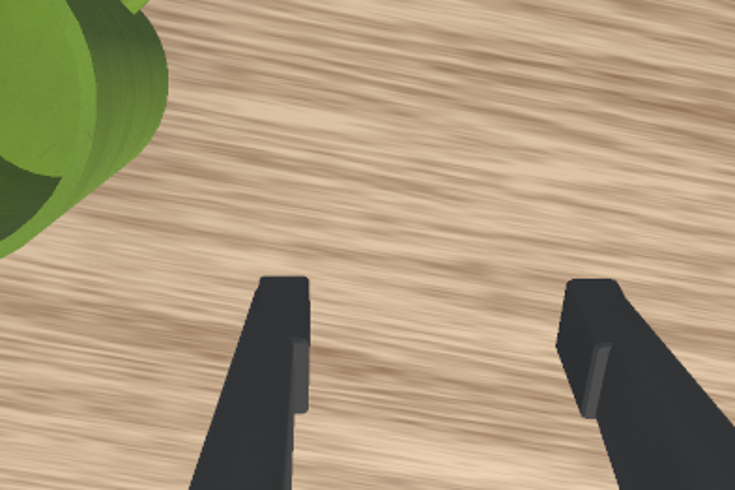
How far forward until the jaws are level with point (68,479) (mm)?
83
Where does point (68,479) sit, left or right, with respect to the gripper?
left
